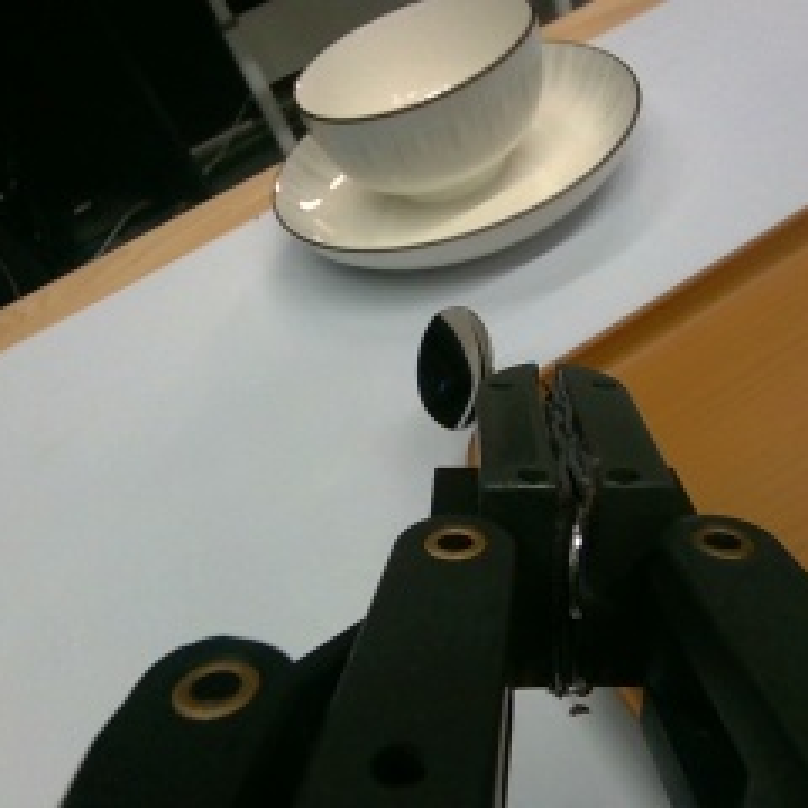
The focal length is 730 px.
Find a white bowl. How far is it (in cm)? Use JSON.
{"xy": [415, 136], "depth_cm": 29.9}
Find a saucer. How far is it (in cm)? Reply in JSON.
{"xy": [365, 223], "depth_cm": 35.8}
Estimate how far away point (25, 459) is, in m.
0.33
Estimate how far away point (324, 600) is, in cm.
23.4
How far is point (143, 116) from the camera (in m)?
1.54
